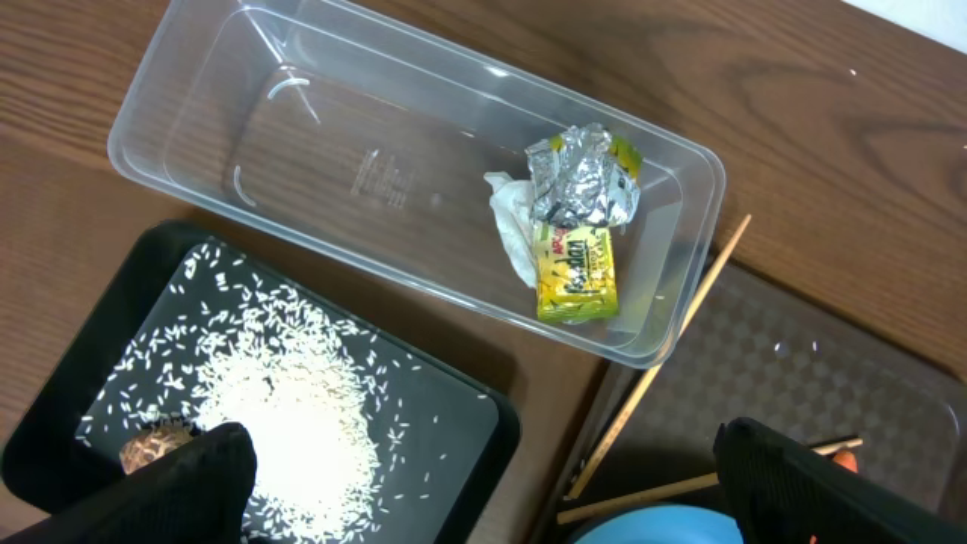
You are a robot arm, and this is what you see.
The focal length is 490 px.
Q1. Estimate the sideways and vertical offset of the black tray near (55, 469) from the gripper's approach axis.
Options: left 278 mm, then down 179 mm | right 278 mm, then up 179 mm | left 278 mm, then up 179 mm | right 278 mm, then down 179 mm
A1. left 278 mm, then down 179 mm

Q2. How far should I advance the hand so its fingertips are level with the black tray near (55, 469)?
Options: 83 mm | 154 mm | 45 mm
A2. 154 mm

